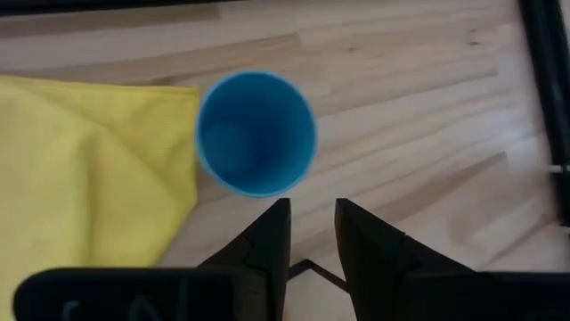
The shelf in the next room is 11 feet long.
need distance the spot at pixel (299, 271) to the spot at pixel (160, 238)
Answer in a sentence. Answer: The spot at pixel (160, 238) lies at a distance from the spot at pixel (299, 271) of about 13.9 cm.
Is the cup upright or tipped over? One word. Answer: Upright
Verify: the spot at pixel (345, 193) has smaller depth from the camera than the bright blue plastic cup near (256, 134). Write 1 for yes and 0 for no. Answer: 0
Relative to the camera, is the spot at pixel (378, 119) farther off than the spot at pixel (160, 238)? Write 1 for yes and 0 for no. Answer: 1
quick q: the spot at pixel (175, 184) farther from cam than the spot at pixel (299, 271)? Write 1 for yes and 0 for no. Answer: 0
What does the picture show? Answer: A blue cup and a yellow cloth sit on a light wooden surface, with black gripper fingers at the bottom edge.
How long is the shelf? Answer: 11 feet
